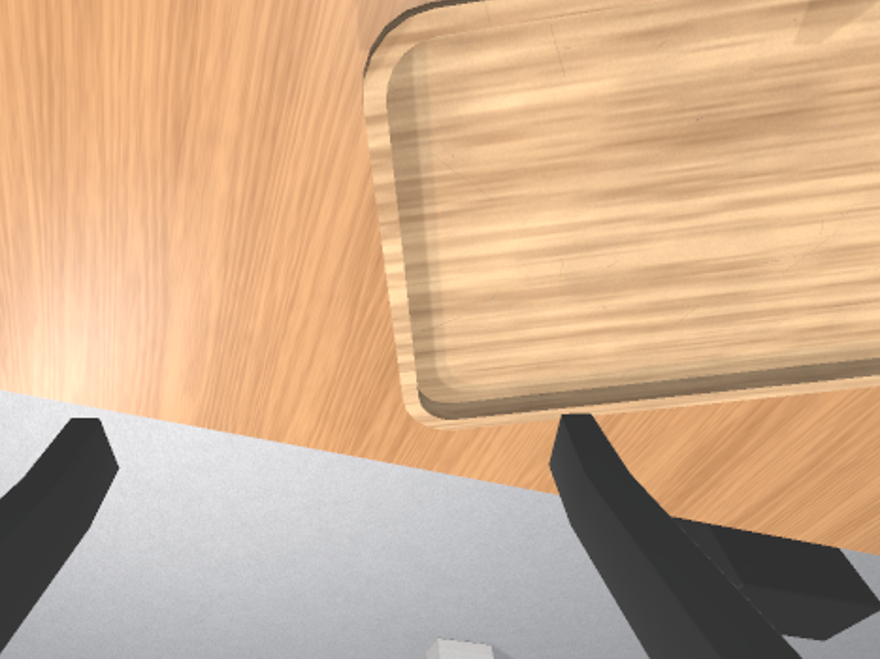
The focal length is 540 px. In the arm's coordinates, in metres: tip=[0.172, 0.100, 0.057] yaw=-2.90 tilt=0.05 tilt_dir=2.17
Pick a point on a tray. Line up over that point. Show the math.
Tray: pixel (669, 194)
Going straight down, the gripper lands at: (339, 256)
Gap right in the image ~ 0.113 m
Gap up in the image ~ 0.023 m
Image right, in the arm's axes = (cos(yaw), sin(yaw)) = (cos(-2.90), sin(-2.90)) = (-0.971, -0.239)
Image up, in the arm's axes = (-sin(yaw), cos(yaw)) = (0.239, -0.971)
Move = gap right * image right + gap up * image up = 0.113 * (-0.971, -0.239) + 0.023 * (0.239, -0.971) = (-0.104, -0.049) m
Goal = tip + move = (0.172, 0.100) + (-0.104, -0.049) = (0.068, 0.051) m
Length of the move = sqrt((-0.104)**2 + (-0.049)**2) = 0.115 m
Lined up before the move (within 0.02 m)? 0.115 >= 0.02, so no
